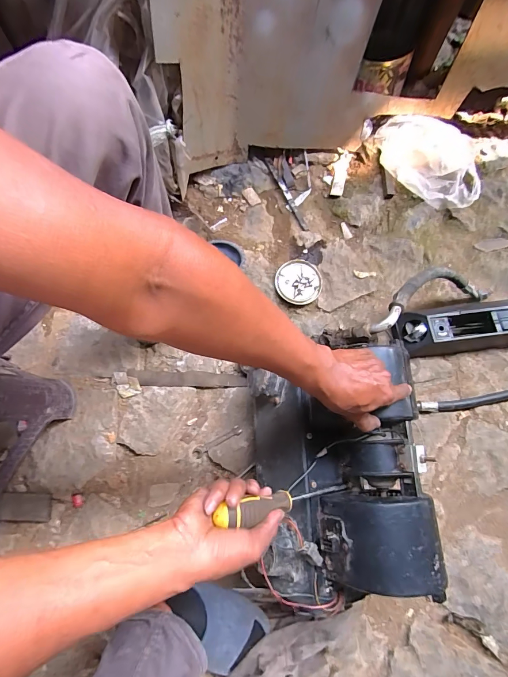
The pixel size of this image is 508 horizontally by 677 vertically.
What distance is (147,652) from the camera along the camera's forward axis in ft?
1.439

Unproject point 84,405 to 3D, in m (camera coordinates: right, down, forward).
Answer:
(-0.341, 0.135, 0.690)

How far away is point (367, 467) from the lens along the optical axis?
484mm

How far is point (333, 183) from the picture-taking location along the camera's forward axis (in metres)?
0.864

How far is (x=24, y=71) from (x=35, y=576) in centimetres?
38.2

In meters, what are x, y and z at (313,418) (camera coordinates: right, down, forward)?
(0.091, 0.123, 0.529)

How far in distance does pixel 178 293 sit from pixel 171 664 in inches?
19.34

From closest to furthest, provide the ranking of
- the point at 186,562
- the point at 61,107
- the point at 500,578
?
the point at 61,107
the point at 186,562
the point at 500,578

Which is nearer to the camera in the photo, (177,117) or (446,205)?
(177,117)

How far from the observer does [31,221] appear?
0.570 feet

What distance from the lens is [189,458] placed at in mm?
687

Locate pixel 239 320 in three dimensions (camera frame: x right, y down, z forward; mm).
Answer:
(-12, -15, 280)

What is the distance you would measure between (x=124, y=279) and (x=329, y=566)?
0.461 meters

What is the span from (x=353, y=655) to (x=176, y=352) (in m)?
0.642

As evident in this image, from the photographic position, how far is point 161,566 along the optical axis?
0.312m

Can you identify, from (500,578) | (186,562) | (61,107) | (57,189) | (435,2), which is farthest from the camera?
(435,2)

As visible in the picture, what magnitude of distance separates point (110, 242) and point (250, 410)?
0.550 m

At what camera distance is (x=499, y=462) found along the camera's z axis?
69.2 centimetres

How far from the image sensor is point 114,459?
677 millimetres

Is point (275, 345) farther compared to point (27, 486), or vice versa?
point (27, 486)

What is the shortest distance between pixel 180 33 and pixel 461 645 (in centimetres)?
116.0

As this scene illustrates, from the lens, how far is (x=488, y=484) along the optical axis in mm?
683

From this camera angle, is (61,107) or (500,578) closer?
(61,107)
